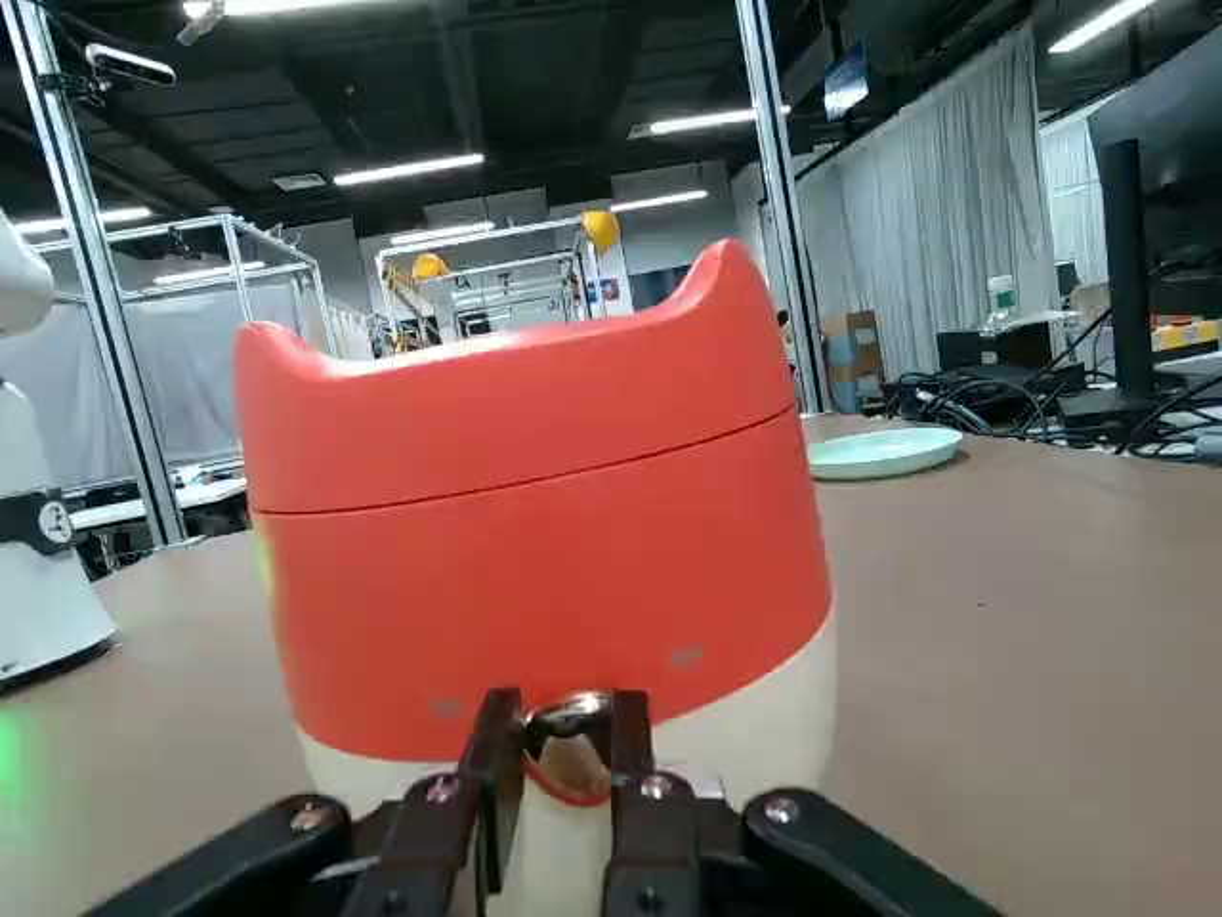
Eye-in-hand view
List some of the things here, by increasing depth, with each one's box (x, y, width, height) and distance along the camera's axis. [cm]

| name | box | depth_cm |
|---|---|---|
| red and white container | [237, 243, 597, 674] | 16.4 |
| light green plate | [808, 428, 154, 52] | 85.7 |
| black monitor | [1088, 29, 134, 368] | 90.3 |

